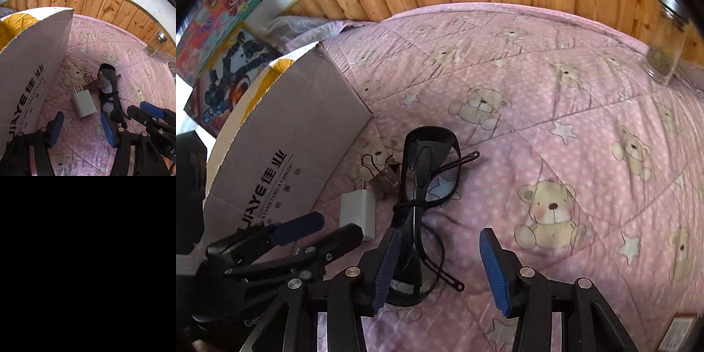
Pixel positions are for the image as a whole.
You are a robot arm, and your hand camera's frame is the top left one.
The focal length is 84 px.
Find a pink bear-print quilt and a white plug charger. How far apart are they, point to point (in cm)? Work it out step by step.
Pink bear-print quilt: pixel (129, 57), depth ≈ 26.7 cm
White plug charger: pixel (84, 103), depth ≈ 14.5 cm
Offset in the image plane ≈ 23.7 cm
Depth offset = 26.7 - 14.5 = 12.2 cm
Straight-line distance = √(offset in the image plane² + depth offset²) = √(23.7² + 12.2²) = 26.7 cm
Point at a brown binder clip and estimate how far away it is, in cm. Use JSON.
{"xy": [90, 81], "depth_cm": 18.0}
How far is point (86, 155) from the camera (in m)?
0.118
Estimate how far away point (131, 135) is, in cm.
6.6
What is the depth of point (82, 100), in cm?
14.6
